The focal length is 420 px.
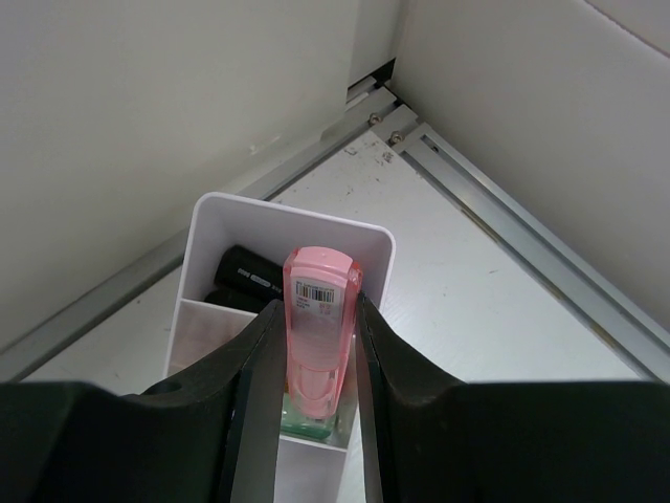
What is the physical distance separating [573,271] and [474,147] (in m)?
0.146

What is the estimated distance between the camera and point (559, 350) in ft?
1.053

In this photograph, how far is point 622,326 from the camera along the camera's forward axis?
34.3 cm

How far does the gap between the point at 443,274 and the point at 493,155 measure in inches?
5.29

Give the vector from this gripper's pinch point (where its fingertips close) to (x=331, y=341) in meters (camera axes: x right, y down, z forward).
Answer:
(0.003, 0.012, 0.000)

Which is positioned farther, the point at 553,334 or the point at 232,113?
the point at 553,334

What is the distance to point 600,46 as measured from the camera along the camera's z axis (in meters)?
0.268

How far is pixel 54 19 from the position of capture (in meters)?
0.164

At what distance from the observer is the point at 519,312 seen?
0.330 meters

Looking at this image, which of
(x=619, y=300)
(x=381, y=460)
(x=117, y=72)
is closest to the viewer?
(x=381, y=460)

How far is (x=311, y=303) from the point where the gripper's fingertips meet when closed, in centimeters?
1.1

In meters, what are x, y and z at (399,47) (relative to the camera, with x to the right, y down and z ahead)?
(0.061, -0.203, 0.405)

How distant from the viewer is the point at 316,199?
14.01 inches

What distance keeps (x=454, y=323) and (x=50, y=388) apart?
0.314 meters

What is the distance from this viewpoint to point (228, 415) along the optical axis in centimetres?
6.5

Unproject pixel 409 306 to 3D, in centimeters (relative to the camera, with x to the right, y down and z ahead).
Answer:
(5.7, 4.1, 32.5)

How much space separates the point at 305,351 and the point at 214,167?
0.679 ft

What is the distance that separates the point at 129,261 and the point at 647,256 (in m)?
0.411

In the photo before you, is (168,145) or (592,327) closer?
(168,145)

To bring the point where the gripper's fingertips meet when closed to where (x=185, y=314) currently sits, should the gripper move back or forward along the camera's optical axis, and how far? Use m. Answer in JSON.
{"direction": "forward", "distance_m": 0.051}

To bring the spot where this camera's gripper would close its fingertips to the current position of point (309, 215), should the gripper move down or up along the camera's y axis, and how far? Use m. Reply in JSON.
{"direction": "up", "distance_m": 0.038}

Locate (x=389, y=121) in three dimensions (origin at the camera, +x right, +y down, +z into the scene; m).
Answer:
(0.053, -0.134, 0.415)

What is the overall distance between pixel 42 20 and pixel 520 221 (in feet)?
1.203

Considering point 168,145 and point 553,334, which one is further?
point 553,334

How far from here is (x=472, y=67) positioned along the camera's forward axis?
352 millimetres

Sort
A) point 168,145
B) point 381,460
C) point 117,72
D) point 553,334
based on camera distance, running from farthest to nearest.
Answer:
point 553,334, point 168,145, point 117,72, point 381,460

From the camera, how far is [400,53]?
40.8 centimetres
